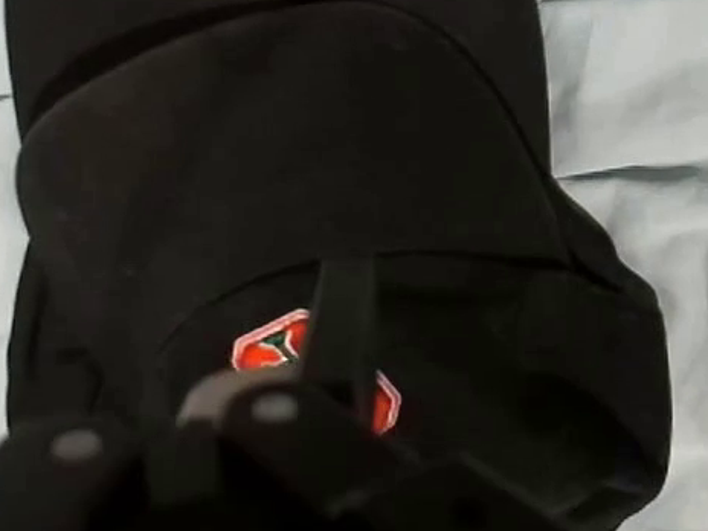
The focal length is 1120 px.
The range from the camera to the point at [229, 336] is 13.4 in.
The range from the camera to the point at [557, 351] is 13.4 in.
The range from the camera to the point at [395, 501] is 3.7 in.
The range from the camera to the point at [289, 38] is 12.4 in.
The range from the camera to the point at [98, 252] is 13.6 in.
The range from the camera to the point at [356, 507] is 3.7 in.
